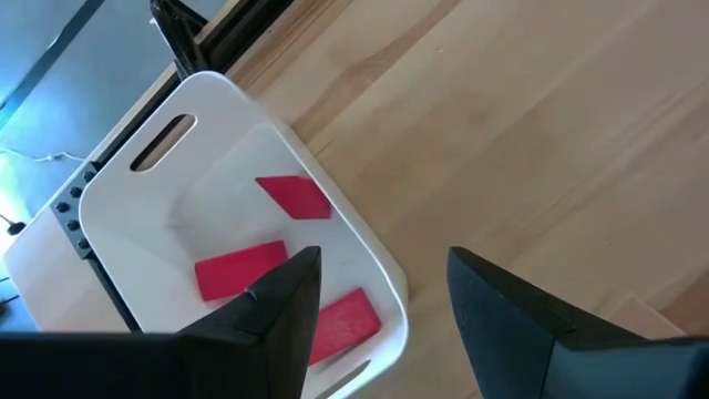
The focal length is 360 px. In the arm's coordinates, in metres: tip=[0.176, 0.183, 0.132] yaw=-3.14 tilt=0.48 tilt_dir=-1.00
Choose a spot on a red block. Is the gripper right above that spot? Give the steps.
Red block: pixel (348, 321)
Spot straight below the gripper: (429, 239)
Gap right in the image ≈ -0.056 m
Gap up in the image ≈ -0.058 m
Image right, in the arm's axes = (cos(yaw), sin(yaw)) = (cos(-3.14), sin(-3.14)) = (-1.000, -0.002)
Image up, in the arm's axes = (-sin(yaw), cos(yaw)) = (0.002, -1.000)
Move = gap right × image right + gap up × image up = -0.056 × (-1.000, -0.002) + (-0.058) × (0.002, -1.000) = (0.056, 0.058) m
New position = tip + move = (0.176, 0.183) + (0.056, 0.058) = (0.232, 0.241) m
Distance to move = √(0.056² + 0.058²) = 0.081 m
Lined up (within 0.02 m)? 0.081 ≥ 0.02, so no
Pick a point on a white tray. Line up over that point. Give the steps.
White tray: pixel (181, 212)
Spot straight below the gripper: (429, 239)
Gap right in the image ≈ -0.206 m
Gap up in the image ≈ 0.021 m
Image right, in the arm's axes = (cos(yaw), sin(yaw)) = (cos(-3.14), sin(-3.14)) = (-1.000, -0.002)
Image up, in the arm's axes = (-sin(yaw), cos(yaw)) = (0.002, -1.000)
Move = gap right × image right + gap up × image up = -0.206 × (-1.000, -0.002) + 0.021 × (0.002, -1.000) = (0.206, -0.021) m
New position = tip + move = (0.176, 0.183) + (0.206, -0.021) = (0.382, 0.162) m
Distance to move = √(0.206² + (-0.021)²) = 0.207 m
Already lined up (within 0.02 m)? 0.207 ≥ 0.02, so no
